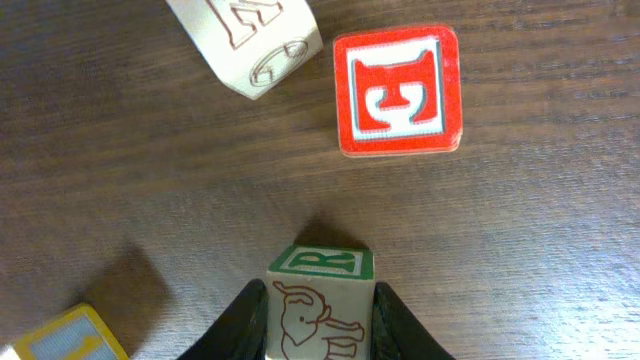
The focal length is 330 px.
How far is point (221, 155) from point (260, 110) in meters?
0.022

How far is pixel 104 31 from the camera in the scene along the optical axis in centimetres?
12.5

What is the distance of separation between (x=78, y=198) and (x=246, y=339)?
106 mm

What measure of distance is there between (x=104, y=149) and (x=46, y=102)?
32 millimetres

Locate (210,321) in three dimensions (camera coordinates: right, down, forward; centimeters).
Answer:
(-4.1, 5.5, 12.5)

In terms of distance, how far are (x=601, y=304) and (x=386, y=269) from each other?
0.070 metres

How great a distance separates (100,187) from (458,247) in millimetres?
138

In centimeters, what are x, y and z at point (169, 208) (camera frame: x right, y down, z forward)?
(-5.7, 1.1, 12.5)

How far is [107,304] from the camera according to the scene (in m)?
0.131

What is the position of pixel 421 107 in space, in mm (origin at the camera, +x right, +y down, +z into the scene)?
(26, -18, 80)

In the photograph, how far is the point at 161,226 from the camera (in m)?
0.126

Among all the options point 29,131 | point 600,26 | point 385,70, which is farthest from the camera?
point 29,131

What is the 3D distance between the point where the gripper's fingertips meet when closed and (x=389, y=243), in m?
0.034

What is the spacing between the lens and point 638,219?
0.335 feet

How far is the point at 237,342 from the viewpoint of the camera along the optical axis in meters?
0.063

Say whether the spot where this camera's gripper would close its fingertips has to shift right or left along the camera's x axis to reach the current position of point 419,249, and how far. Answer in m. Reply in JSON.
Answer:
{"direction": "right", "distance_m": 0.036}

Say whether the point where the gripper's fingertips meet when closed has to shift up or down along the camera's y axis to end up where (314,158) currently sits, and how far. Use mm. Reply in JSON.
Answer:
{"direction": "up", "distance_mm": 42}

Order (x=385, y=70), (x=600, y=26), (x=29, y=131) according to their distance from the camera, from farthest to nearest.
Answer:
(x=29, y=131) > (x=600, y=26) > (x=385, y=70)

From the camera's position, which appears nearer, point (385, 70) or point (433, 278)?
point (385, 70)

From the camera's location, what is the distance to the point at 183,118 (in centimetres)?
12.2

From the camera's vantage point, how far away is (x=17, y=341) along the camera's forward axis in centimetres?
10.5

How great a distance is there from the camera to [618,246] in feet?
0.339

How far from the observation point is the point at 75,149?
129 mm

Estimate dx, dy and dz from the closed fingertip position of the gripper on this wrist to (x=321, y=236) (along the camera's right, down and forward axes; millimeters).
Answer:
(2, -14, 22)

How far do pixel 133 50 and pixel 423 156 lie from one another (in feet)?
0.378

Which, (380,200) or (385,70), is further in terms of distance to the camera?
(380,200)

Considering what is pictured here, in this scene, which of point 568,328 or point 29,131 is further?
point 29,131
